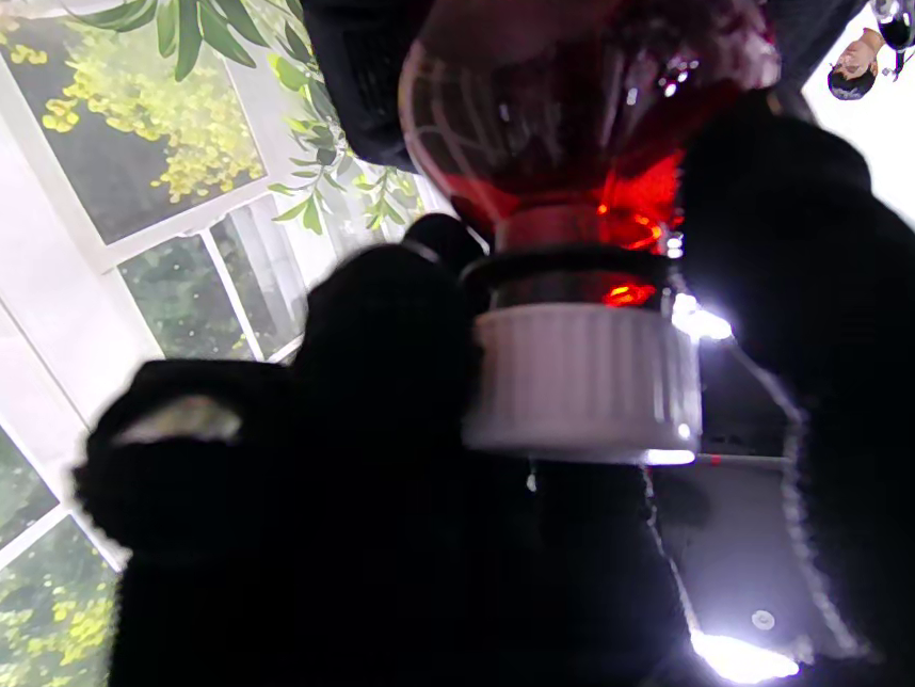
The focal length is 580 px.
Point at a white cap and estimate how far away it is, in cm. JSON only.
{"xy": [589, 384], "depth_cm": 6.6}
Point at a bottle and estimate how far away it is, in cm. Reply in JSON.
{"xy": [594, 40], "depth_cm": 7.9}
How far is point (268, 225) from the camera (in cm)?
62.8
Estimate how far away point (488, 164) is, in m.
0.083
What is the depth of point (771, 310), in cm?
6.9
